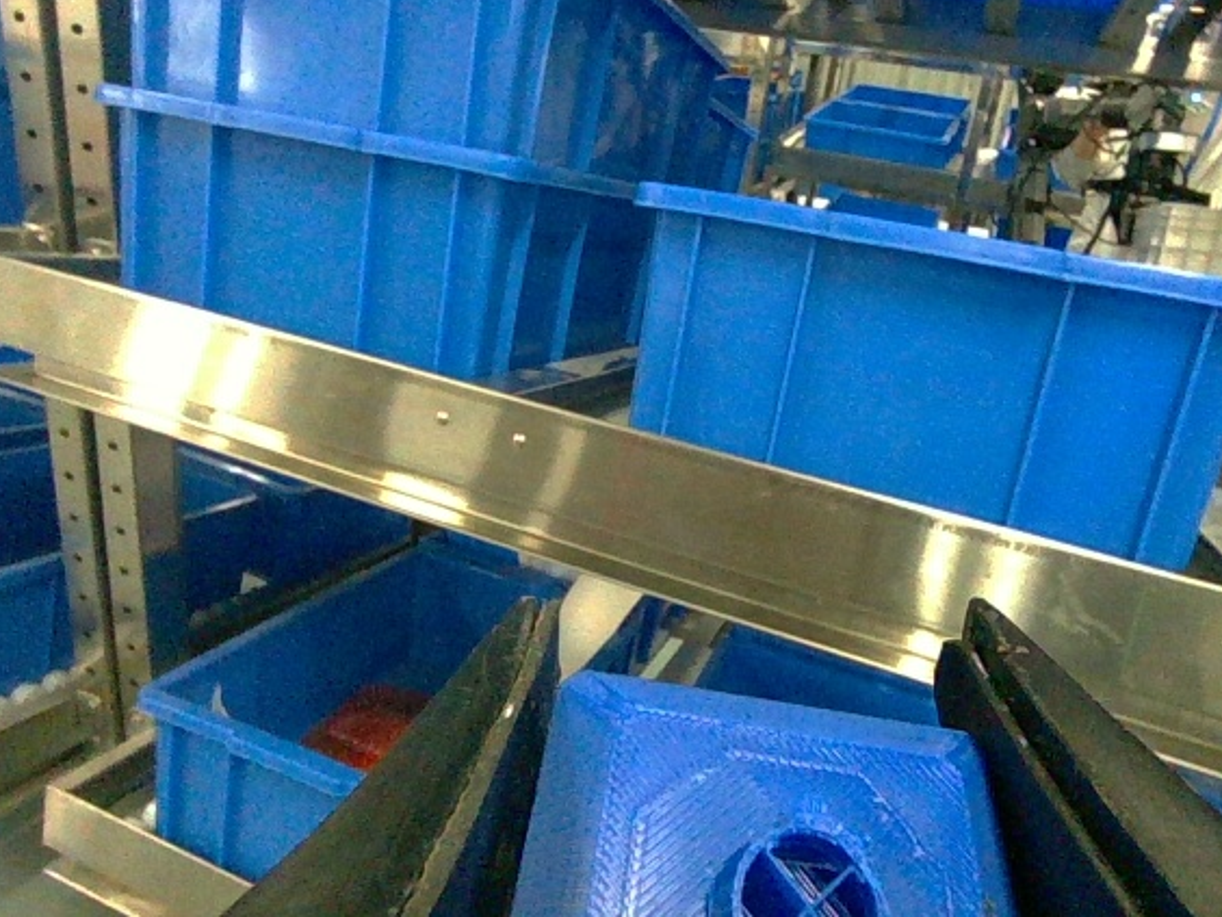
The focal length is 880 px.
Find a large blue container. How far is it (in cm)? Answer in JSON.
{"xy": [248, 792], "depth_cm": 81.5}
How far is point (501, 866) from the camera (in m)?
0.076
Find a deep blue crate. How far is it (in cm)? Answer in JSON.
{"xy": [445, 11], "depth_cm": 57.5}
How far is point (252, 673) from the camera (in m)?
0.961
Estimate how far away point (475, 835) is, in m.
0.070
